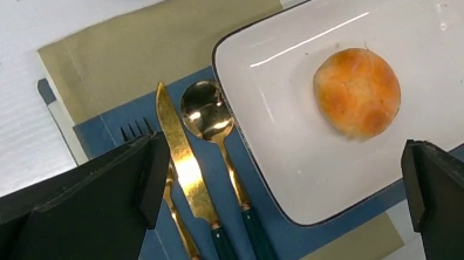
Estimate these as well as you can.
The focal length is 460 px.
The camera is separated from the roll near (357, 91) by 0.329 m.
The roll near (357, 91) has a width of 0.066 m.
